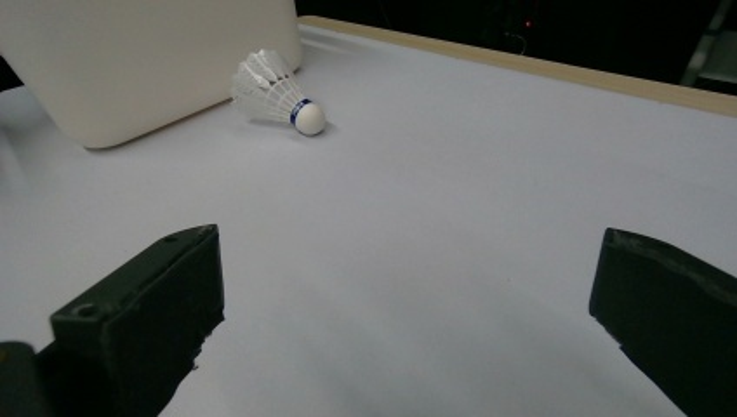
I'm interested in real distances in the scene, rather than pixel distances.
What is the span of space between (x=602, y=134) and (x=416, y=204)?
6.19 inches

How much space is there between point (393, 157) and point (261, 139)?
0.389 feet

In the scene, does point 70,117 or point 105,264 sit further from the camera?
point 70,117

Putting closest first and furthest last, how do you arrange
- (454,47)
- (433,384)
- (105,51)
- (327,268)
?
(433,384), (327,268), (105,51), (454,47)

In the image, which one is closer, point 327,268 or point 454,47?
point 327,268

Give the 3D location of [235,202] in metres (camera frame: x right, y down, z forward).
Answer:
(-0.090, -0.005, 0.259)

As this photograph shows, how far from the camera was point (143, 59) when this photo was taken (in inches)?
12.22

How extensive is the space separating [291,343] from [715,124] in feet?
1.076

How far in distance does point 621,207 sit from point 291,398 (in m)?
0.204

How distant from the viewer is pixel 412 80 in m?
0.385

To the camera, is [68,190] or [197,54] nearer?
[68,190]

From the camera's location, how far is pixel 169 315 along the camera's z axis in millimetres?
63

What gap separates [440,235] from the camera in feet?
0.705

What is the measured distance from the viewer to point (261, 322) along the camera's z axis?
18.4 cm

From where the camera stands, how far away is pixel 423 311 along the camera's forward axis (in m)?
0.179

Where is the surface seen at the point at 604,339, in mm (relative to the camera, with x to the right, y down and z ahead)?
(101, 55, 159)

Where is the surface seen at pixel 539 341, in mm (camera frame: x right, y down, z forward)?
(75, 57, 162)

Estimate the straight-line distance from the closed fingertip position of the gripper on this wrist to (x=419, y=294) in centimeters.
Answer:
8.4

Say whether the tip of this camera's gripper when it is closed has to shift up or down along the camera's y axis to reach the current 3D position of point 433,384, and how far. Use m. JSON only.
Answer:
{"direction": "down", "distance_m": 0.063}

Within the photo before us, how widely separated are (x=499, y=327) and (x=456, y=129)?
0.179 metres

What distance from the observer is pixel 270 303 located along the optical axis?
19.3 centimetres

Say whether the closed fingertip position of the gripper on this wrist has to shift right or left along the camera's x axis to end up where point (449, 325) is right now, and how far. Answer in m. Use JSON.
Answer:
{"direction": "right", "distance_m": 0.029}

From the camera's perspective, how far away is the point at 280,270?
8.21 inches

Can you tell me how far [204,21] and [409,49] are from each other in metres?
0.236

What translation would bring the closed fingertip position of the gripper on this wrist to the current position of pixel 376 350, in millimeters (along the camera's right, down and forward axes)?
(-5, 54, 55)

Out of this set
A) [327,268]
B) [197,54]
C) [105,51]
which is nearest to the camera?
[327,268]

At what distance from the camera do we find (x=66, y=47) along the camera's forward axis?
272 mm
